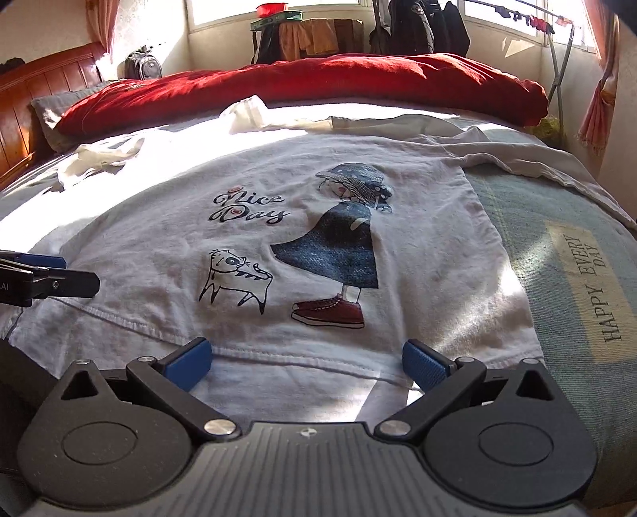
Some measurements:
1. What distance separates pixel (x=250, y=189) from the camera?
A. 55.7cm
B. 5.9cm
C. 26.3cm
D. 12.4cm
C.
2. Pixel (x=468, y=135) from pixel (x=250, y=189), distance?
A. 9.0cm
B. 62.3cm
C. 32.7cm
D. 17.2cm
C.
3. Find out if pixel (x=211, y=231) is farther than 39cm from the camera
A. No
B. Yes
A.
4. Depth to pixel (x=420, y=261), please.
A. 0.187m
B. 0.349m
A.
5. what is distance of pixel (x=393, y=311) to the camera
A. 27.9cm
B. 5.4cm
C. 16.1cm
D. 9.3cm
C.
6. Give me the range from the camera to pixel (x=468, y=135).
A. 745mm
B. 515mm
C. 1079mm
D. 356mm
D.
